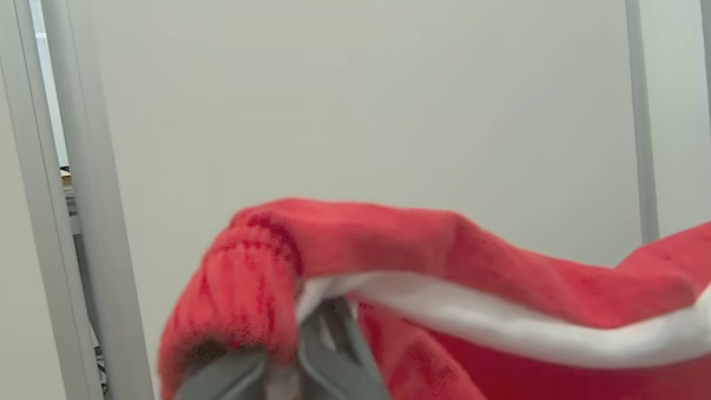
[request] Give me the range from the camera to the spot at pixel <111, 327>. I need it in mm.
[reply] That's 474 millimetres.
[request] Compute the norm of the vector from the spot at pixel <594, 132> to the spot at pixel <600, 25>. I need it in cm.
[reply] About 17.7 centimetres.
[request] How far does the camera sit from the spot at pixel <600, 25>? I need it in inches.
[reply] Maybe 39.8 inches.
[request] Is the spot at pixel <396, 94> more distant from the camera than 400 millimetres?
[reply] yes
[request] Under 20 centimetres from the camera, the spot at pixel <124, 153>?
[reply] no
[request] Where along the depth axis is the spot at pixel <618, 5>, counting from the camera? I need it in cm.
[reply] That's 104.8 centimetres.
